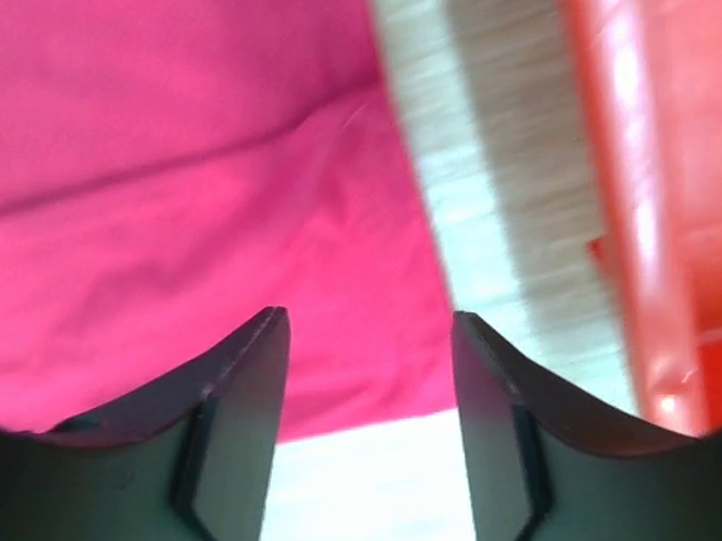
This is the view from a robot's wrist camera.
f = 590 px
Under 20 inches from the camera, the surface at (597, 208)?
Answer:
Yes
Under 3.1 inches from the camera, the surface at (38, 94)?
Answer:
No
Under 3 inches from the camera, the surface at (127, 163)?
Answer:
No
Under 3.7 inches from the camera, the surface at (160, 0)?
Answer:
No
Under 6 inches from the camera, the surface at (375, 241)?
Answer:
No
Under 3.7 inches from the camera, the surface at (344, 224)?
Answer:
No
